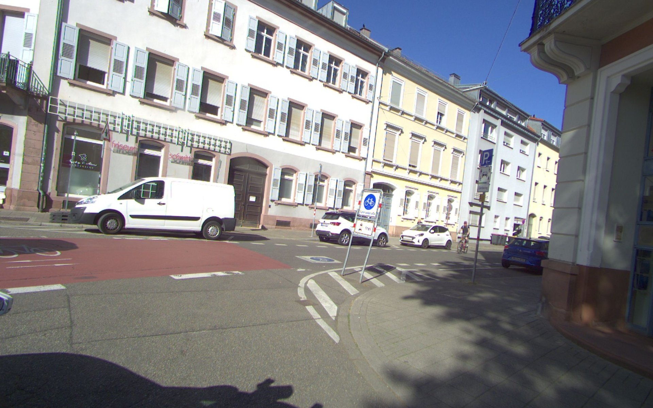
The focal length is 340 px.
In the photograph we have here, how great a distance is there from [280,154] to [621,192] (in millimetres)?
15884

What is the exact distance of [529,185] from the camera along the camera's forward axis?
38.1 m

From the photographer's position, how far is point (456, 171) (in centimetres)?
2947

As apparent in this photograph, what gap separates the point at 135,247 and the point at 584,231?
9.12 meters

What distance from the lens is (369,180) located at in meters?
23.1

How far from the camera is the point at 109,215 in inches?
385

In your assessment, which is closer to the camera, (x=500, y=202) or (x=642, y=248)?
(x=642, y=248)

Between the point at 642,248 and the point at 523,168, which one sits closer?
the point at 642,248

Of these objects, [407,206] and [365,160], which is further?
[407,206]

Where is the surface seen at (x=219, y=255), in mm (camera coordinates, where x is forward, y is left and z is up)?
(8693, 2818, -1051)

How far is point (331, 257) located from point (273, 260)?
254 centimetres

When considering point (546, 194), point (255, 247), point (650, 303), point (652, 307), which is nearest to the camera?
point (652, 307)

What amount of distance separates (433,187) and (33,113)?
24739 mm

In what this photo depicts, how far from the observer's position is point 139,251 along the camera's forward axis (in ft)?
25.2

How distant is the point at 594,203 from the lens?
4841mm

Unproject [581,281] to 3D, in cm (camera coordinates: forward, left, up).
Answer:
(490, -370, -96)

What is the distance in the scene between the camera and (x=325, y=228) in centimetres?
1589

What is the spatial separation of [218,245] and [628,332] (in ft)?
32.1

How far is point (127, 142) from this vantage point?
47.3 feet

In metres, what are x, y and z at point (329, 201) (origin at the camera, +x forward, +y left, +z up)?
(21.15, -0.06, 0.72)

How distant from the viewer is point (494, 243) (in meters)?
33.1

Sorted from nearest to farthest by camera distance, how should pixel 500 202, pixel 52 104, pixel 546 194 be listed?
pixel 52 104 → pixel 500 202 → pixel 546 194

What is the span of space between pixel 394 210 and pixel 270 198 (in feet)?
34.0
